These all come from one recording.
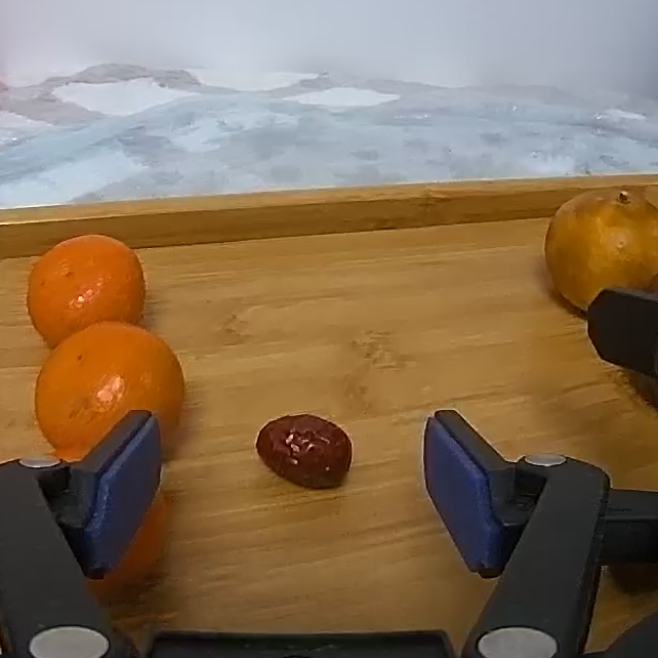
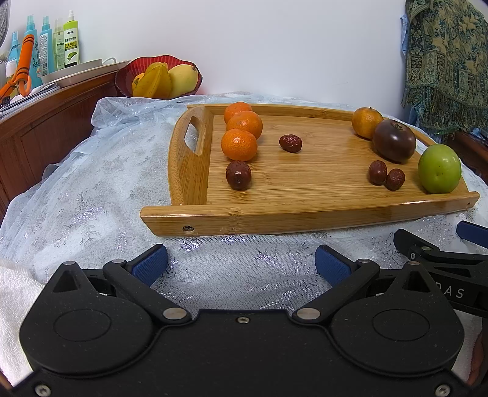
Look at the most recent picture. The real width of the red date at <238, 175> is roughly 2.1 cm.
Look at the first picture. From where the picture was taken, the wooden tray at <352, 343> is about 26.5 cm away.
